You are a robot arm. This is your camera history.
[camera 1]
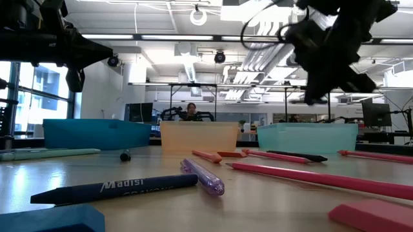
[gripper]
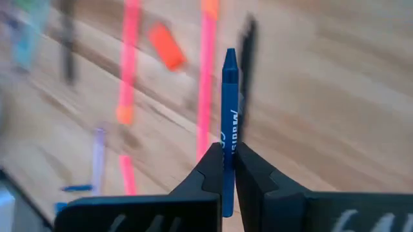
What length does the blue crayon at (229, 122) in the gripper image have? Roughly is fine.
about 83 mm
